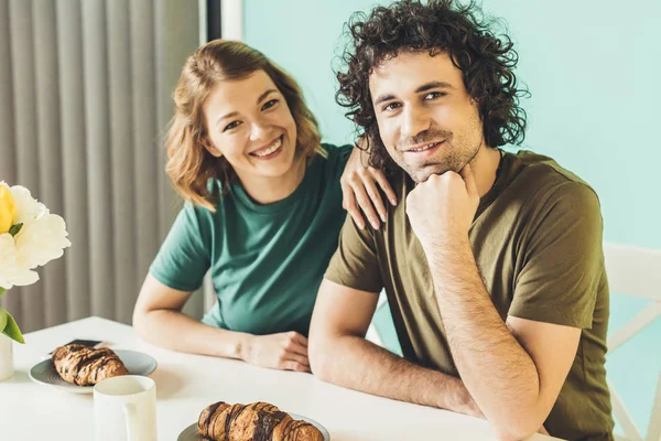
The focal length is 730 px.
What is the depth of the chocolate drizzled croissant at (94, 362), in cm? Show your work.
Edges: (52, 362), (128, 370)
True size: about 14.0 cm
Size in pixels = sqrt((128 - 52)^2 + (370 - 362)^2) = 76 px
Distance = focal length * true size / size in pixels = 730 * 14.0 / 76 = 134.5 cm
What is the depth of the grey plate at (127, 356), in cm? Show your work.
Edges: (32, 380), (157, 364)
True size: about 24.4 cm
Size in pixels = sqrt((157 - 32)^2 + (380 - 364)^2) = 126 px
Distance = focal length * true size / size in pixels = 730 * 24.4 / 126 = 141.4 cm
